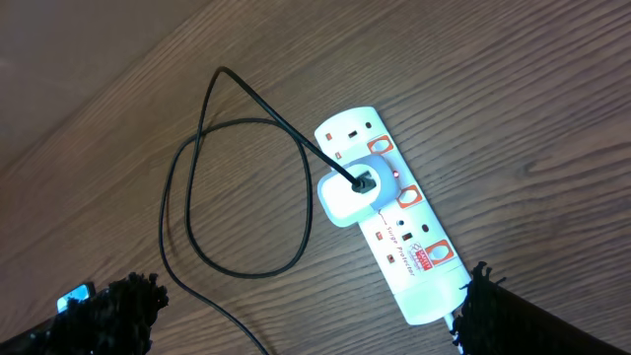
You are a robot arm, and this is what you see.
Determine whether the spot at [614, 35] is positioned farther from the camera than the spot at [261, 18]. -> No.
Give me the depth of the spot at [213, 87]. In m, please. No need to be exact. -> 0.42
How far away does the spot at [622, 132] sit from the point where this was shot in m? No need to be exact. -> 0.26
Quick check: how far is the spot at [213, 87] from the spot at [614, 35] in m? No need to be exact. -> 0.41
How far does the spot at [346, 272] sit from the spot at [622, 132] in m? No need to be exact. -> 0.26
What's the depth of the spot at [346, 272] in this frame in m? No need to be exact. -> 0.33
